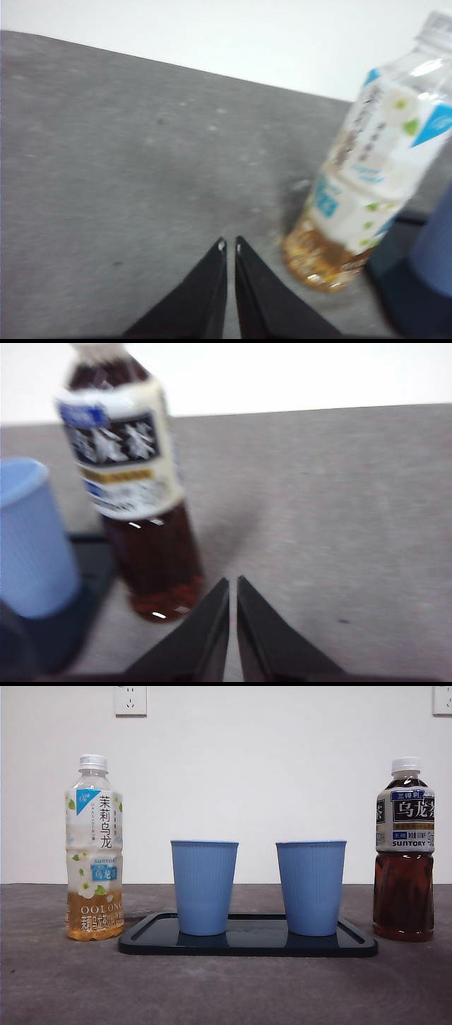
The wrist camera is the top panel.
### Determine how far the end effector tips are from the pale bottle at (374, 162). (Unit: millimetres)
124 mm.

